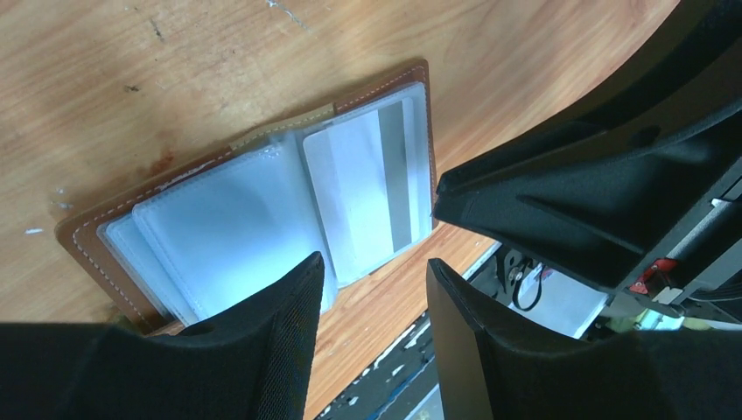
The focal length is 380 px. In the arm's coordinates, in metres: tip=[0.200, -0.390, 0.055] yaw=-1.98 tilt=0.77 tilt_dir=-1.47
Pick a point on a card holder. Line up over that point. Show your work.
Card holder: pixel (80, 241)
Spot straight below the gripper: (326, 222)
Error right in the image ~ -0.087 m
Error up in the image ~ 0.021 m, ignoring height (the point only appears below the landing spot because of the viewpoint)
Image right, in the arm's axes = (cos(yaw), sin(yaw)) = (cos(-1.98), sin(-1.98)) = (-0.398, -0.917)
Image up, in the arm's axes = (-sin(yaw), cos(yaw)) = (0.917, -0.398)
Move = error right * image right + error up * image up = -0.087 * (-0.398, -0.917) + 0.021 * (0.917, -0.398) = (0.054, 0.071) m
Target = tip + move = (0.200, -0.390) + (0.054, 0.071) = (0.254, -0.319) m
Length of the move = sqrt(0.054**2 + 0.071**2) = 0.089 m
Lined up already (within 0.02 m)? 0.089 >= 0.02, so no
